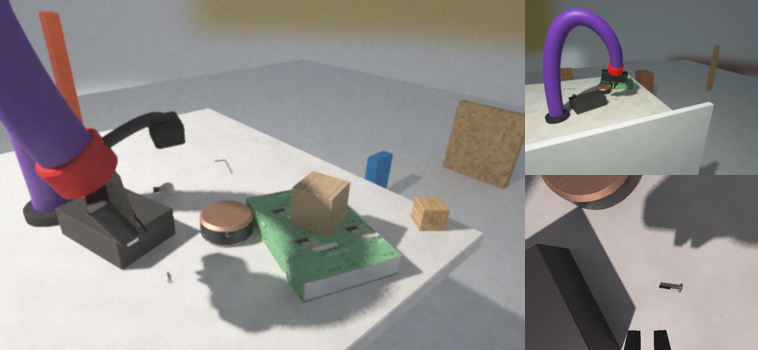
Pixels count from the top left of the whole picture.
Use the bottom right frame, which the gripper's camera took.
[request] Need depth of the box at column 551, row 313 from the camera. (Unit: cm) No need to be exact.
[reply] Close to 17cm.
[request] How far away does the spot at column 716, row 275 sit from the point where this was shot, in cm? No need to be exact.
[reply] About 19cm.
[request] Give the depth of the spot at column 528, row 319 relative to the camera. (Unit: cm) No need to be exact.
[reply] Roughly 17cm from the viewpoint.
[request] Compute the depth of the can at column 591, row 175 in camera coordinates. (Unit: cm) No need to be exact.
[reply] Roughly 18cm.
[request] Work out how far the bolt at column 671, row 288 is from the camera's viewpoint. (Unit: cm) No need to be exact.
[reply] Approximately 20cm.
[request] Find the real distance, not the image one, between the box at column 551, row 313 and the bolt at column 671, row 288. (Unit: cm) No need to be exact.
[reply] They're about 9cm apart.
